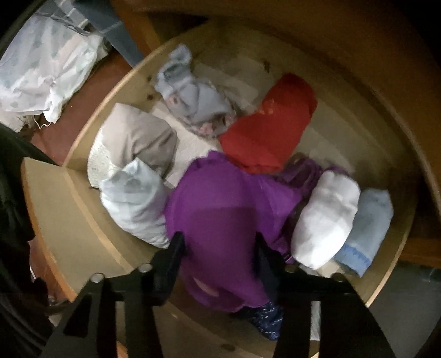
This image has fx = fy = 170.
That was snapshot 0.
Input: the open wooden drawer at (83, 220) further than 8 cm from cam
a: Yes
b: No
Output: a
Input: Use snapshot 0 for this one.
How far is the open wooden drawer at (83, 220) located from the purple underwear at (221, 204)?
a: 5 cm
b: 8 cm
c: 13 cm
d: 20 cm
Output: c
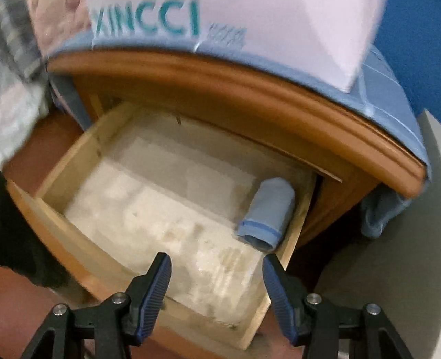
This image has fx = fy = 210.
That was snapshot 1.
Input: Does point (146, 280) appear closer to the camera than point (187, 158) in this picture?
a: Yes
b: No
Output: a
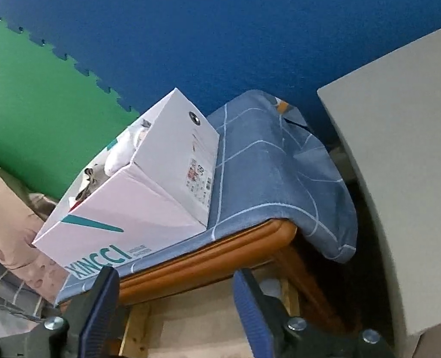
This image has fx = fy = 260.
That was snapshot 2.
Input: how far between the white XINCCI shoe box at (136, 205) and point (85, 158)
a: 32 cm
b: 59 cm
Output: b
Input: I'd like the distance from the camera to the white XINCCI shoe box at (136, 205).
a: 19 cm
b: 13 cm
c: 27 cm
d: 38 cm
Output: c
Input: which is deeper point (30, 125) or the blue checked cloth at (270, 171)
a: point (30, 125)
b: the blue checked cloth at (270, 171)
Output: a
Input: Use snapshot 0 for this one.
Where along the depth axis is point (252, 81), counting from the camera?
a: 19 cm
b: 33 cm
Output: a
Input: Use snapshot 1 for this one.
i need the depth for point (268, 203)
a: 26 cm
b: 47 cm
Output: a
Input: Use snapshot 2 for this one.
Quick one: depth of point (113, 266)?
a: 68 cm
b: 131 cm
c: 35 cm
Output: c
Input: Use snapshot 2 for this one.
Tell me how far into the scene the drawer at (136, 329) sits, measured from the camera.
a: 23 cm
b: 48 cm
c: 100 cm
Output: b
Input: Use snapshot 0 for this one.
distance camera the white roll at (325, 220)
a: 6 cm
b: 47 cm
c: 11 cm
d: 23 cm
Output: c
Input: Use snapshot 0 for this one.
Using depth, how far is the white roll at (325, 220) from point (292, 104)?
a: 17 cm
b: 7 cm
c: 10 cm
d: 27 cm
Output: c
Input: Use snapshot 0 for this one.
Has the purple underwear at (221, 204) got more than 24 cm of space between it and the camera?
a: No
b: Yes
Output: a
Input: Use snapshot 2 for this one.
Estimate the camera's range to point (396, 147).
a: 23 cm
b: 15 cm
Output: a
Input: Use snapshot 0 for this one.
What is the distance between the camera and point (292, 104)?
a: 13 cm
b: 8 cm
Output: a
